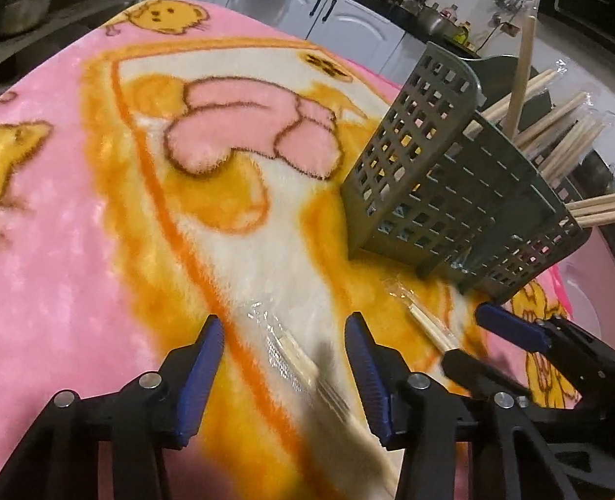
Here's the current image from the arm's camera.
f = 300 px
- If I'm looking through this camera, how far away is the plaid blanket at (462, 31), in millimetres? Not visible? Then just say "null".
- null
- What's the camera's distance to point (209, 214), in millimetres?
- 146 mm.
- How far is the pink cartoon blanket at (35, 284) from where the picture was taken, in millimetres? Not visible? Then just say "null".
- 85 mm.
- Who is nearer to the camera, point (354, 148) or the green utensil caddy at (442, 176)? Not visible? Then just say "null".
- The green utensil caddy at (442, 176).
- Point (472, 405) and point (162, 161): which one is nearer to the camera?
- Point (472, 405).
